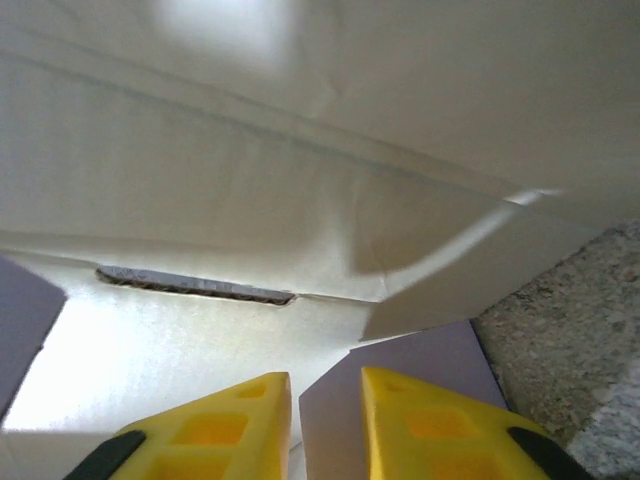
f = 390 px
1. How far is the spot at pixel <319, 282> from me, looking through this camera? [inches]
3.4 inches.
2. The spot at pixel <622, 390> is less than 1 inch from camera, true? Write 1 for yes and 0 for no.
0
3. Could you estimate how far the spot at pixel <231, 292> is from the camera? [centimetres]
About 8.7 centimetres from the camera.
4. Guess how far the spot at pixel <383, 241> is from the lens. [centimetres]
Approximately 7.8 centimetres.
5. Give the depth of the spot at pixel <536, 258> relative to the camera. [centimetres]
It's roughly 8.5 centimetres from the lens.
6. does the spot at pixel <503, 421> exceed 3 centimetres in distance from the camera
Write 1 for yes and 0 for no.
1
